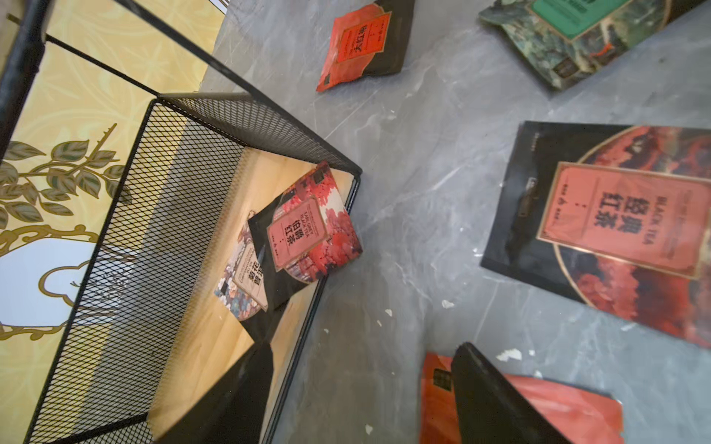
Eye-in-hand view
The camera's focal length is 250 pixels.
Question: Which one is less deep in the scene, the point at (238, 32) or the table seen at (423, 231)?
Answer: table seen at (423, 231)

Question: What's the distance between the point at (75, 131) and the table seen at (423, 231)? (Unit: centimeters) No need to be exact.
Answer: 49

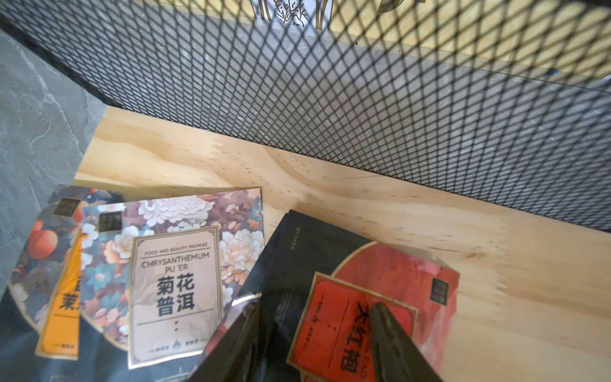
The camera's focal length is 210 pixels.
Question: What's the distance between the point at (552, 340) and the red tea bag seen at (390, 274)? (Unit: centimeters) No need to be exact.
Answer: 8

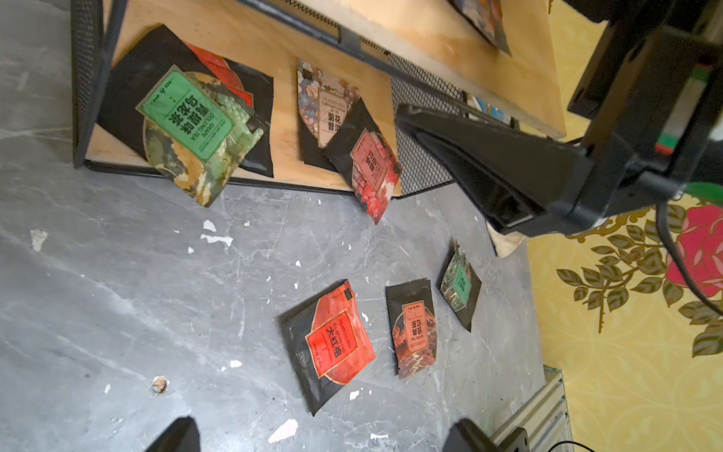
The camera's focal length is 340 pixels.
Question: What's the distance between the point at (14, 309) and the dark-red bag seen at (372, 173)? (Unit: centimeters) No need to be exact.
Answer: 28

